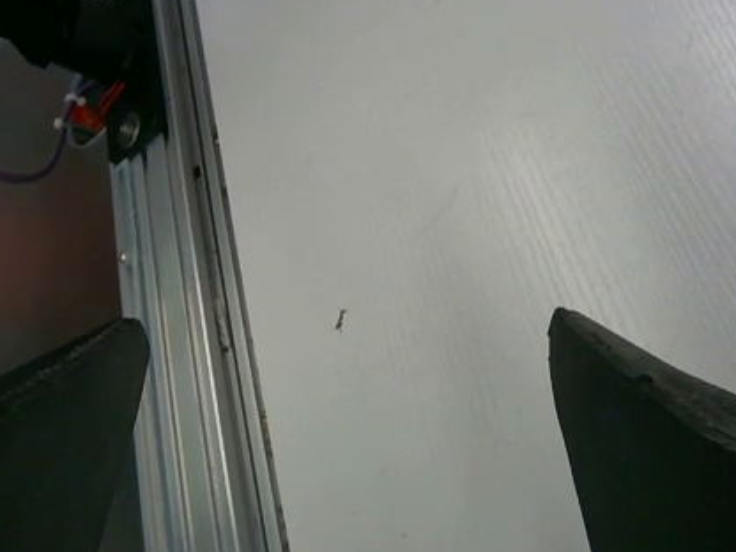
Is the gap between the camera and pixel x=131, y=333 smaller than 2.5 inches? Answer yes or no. no
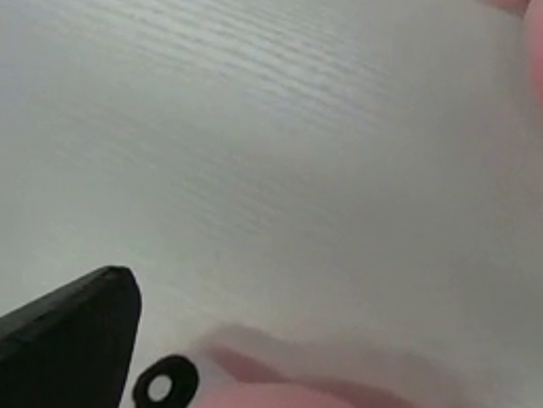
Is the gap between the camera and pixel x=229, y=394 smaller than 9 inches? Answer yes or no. no
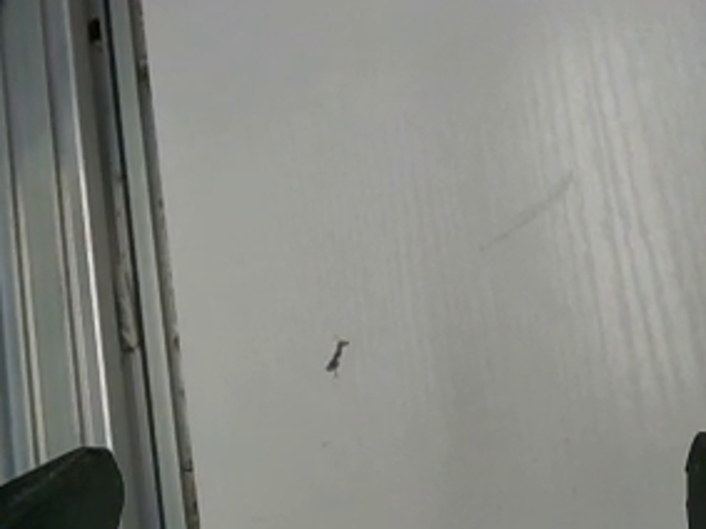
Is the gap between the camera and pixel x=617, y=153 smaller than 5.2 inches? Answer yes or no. no
